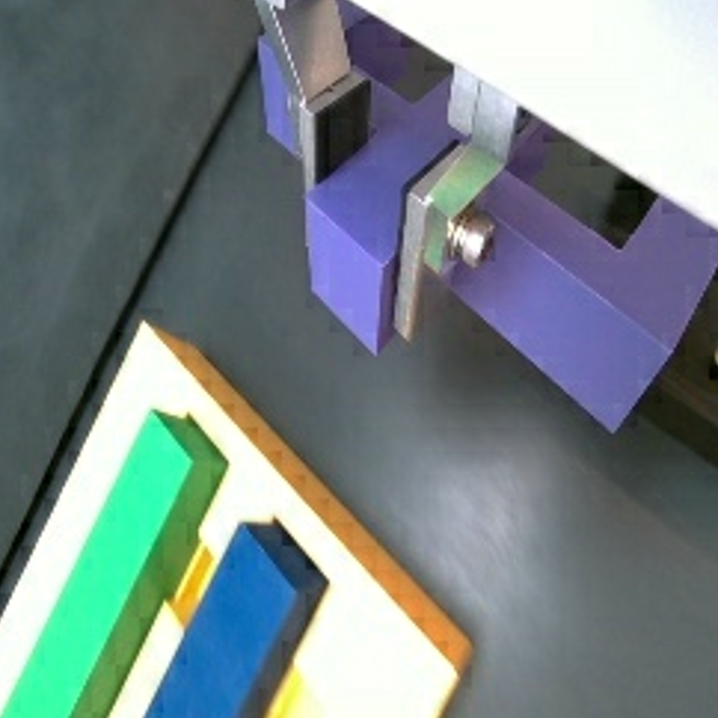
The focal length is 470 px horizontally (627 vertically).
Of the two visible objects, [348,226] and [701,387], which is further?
[701,387]

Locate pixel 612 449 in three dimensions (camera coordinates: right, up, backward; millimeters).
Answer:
(126, -34, -233)

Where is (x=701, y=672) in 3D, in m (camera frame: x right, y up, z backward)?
(0.149, -0.102, -0.205)

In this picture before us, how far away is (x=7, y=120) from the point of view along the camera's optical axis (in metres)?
0.313

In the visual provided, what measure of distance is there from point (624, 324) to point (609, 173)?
0.160 metres

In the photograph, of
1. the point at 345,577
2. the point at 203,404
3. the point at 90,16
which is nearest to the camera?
the point at 345,577

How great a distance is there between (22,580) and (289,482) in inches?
7.58

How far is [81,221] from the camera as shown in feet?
1.116

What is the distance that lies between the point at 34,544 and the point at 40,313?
14.0cm

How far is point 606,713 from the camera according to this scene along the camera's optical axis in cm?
21.4

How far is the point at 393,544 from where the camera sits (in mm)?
261

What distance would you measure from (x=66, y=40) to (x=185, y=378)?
0.212 meters

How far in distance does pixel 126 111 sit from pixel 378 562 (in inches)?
11.88

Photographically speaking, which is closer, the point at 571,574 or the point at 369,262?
the point at 369,262

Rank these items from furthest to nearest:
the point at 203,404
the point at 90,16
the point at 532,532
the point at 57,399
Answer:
the point at 57,399, the point at 90,16, the point at 203,404, the point at 532,532

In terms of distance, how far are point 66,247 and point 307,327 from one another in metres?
0.194

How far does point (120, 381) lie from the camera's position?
0.284 meters

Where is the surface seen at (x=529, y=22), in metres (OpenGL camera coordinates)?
(0.024, 0.036, -0.066)

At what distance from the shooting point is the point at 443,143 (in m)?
0.157

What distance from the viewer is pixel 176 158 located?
0.356 meters

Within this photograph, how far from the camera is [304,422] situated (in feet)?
0.969

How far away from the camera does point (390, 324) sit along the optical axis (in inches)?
6.09

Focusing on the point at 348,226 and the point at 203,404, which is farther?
the point at 203,404
